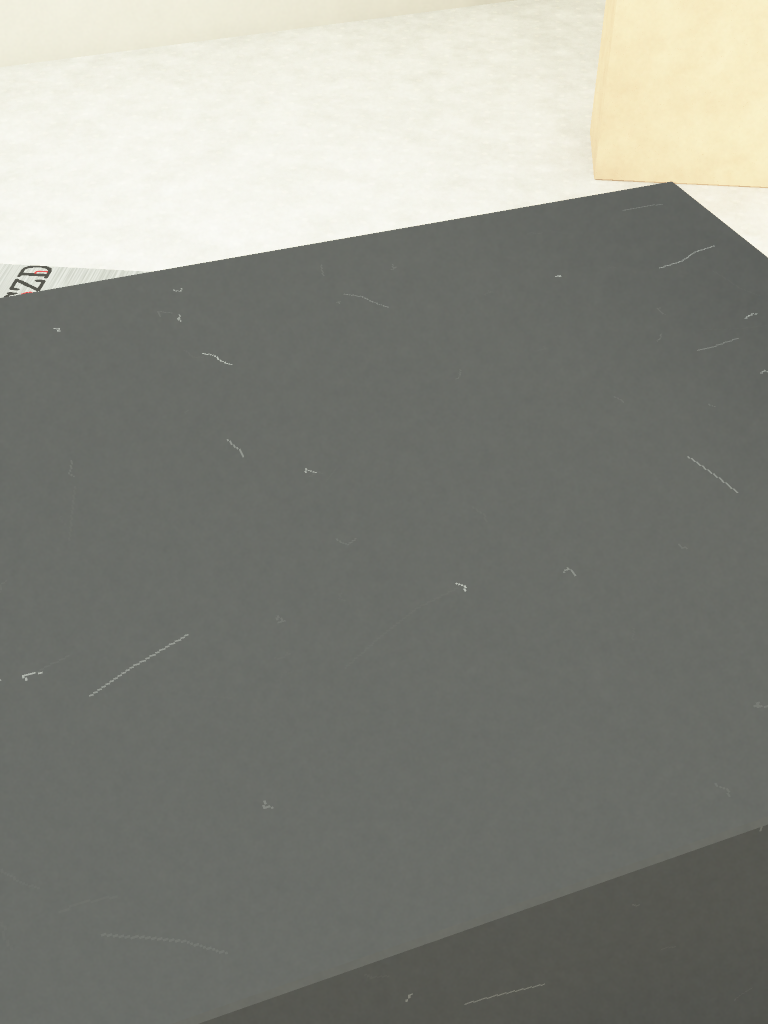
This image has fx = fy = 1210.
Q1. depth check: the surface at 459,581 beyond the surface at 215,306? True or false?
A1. False.

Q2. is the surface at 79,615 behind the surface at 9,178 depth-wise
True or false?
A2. False.

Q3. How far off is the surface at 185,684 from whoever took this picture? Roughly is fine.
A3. The surface at 185,684 sits about 8 inches away.

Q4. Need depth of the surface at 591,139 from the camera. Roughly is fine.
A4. Its depth is about 95 inches.

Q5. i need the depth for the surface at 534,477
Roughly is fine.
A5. 9 inches, roughly.

